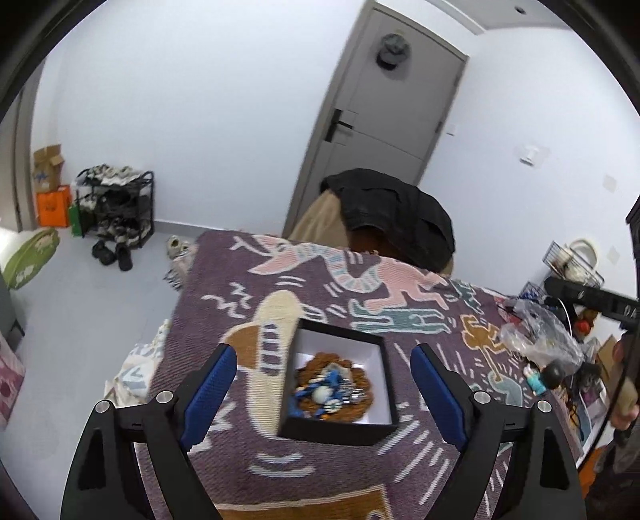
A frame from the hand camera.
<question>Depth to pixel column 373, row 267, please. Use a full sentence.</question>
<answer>Relative to the camera, pixel column 373, row 267 sits at a depth of 50.1 centimeters.</answer>
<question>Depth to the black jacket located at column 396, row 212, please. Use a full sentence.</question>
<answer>Relative to the camera, the black jacket located at column 396, row 212 sits at a depth of 71.1 centimeters.</answer>
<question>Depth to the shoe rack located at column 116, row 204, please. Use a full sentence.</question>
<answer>Relative to the camera, the shoe rack located at column 116, row 204 sits at a depth of 116.2 centimeters.</answer>
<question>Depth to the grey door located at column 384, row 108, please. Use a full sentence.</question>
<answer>Relative to the camera, the grey door located at column 384, row 108 sits at a depth of 132.9 centimeters.</answer>
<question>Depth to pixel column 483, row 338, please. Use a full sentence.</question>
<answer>Relative to the camera, pixel column 483, row 338 sits at a depth of 45.2 centimeters.</answer>
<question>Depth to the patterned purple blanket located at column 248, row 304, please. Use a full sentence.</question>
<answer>Relative to the camera, the patterned purple blanket located at column 248, row 304 sits at a depth of 33.1 centimeters.</answer>
